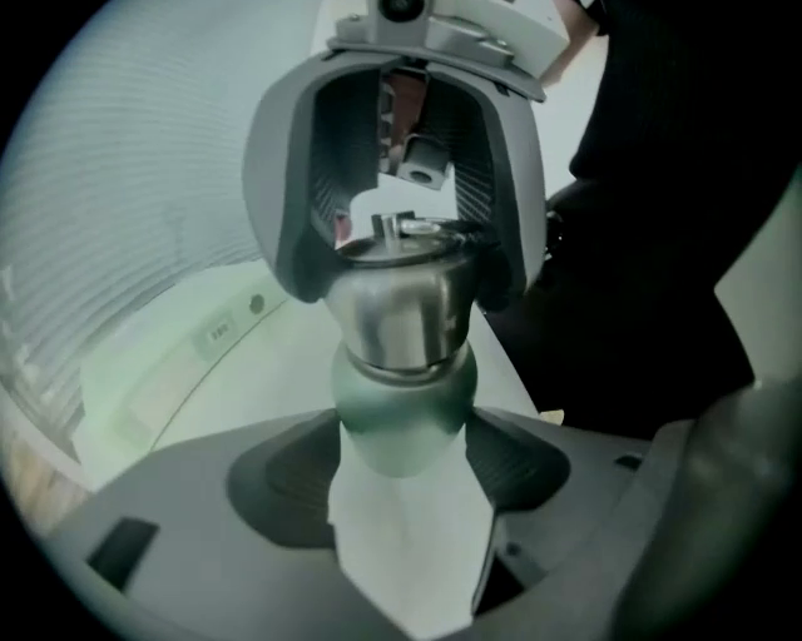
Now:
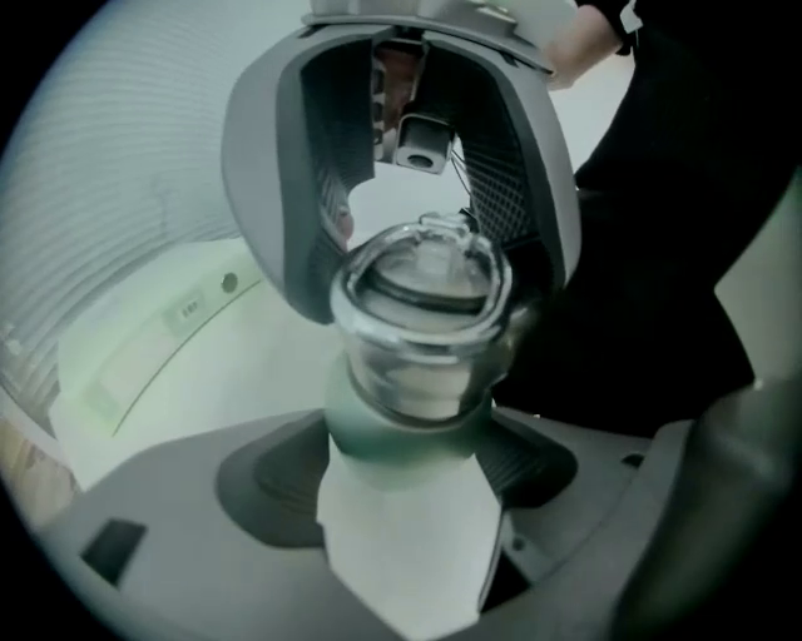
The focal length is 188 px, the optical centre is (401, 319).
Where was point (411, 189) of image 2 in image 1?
[419, 201]
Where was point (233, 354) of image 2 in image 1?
[268, 375]
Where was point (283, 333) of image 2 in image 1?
[317, 351]
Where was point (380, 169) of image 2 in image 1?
[384, 181]
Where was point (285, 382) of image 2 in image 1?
[326, 399]
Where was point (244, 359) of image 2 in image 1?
[281, 379]
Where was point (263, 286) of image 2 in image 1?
[289, 305]
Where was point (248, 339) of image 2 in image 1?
[282, 359]
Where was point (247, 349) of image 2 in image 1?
[282, 369]
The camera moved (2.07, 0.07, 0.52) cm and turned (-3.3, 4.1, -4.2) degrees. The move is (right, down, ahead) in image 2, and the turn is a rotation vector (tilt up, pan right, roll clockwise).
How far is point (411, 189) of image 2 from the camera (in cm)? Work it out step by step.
In image 1: (419, 201)
Lens distortion: too large to triangulate
Depth by eye ≈ 69.6 cm
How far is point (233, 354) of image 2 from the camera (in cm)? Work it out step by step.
In image 1: (268, 375)
Lens distortion: too large to triangulate
Depth by eye ≈ 15.6 cm
